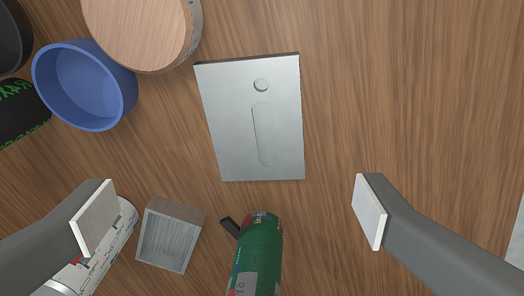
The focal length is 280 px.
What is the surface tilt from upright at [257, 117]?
90°.
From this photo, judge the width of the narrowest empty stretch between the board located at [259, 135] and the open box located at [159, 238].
68 millimetres.
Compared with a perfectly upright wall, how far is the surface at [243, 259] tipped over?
0°.
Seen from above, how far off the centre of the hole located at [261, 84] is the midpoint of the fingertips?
14 millimetres.
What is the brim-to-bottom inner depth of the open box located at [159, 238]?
19 millimetres.
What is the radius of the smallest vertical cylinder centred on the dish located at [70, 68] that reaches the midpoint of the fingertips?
169 millimetres.
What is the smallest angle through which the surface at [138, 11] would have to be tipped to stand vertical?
90°.
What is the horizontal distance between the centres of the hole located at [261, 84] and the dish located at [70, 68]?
160 millimetres.
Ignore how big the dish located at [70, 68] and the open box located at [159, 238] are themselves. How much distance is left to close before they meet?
107 millimetres.
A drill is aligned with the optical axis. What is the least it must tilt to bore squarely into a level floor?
33°.
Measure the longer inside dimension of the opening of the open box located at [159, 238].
100 millimetres.
